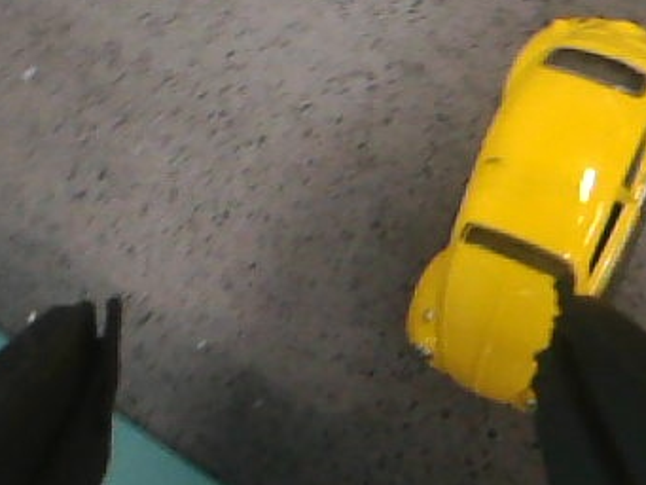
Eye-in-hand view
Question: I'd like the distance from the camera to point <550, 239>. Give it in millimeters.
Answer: 227mm.

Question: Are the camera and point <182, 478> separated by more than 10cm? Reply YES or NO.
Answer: YES.

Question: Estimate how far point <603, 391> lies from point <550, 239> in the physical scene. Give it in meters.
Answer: 0.134m.

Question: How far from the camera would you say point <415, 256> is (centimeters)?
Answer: 28.0cm.

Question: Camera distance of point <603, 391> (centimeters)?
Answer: 9.6cm.

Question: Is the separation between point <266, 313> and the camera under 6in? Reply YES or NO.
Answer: NO.

